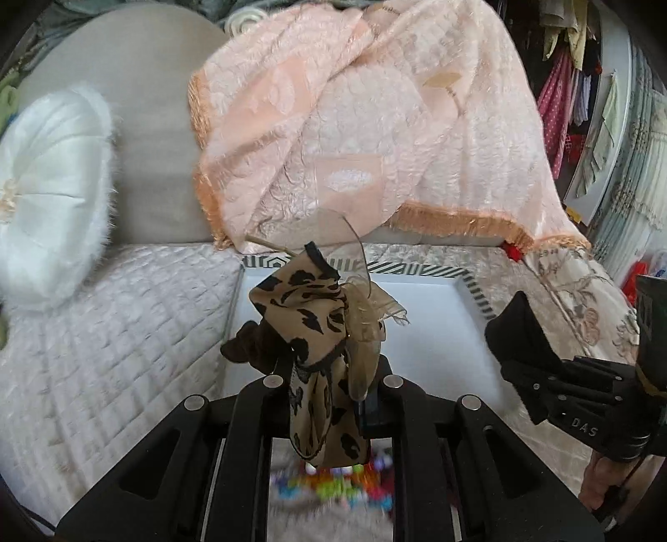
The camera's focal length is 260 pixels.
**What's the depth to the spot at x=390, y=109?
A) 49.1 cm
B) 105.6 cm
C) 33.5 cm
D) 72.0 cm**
C

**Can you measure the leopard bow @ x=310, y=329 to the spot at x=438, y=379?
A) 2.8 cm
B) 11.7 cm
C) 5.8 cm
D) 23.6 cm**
D

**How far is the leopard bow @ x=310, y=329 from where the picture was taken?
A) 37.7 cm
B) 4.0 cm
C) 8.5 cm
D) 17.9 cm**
C

